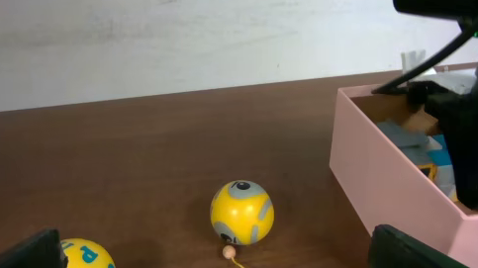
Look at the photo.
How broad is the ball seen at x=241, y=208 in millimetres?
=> Approx. 54 mm
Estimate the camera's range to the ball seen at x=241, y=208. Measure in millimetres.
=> Approx. 270 mm
